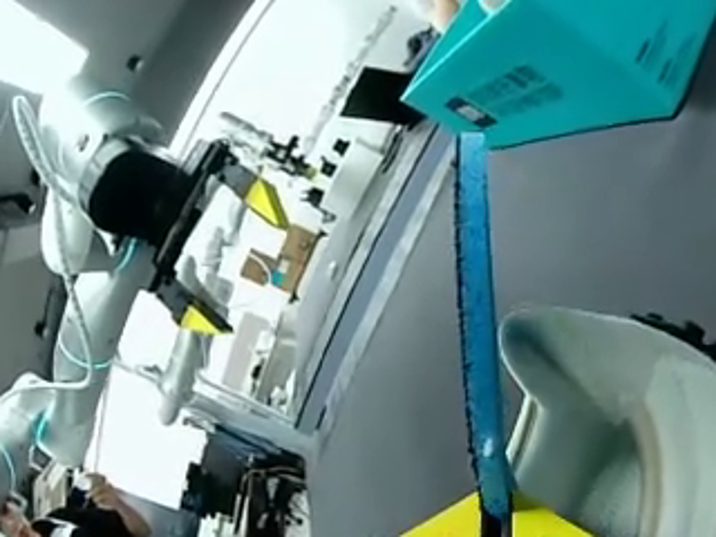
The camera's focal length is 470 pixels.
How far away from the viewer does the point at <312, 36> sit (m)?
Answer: ~4.460 m
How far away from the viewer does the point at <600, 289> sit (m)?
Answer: ~0.266 m
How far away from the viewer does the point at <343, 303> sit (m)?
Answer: ~1.233 m
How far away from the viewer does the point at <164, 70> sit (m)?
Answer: ~4.280 m
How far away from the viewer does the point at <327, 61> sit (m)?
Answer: ~4.494 m
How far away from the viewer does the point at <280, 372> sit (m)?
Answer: ~4.407 m
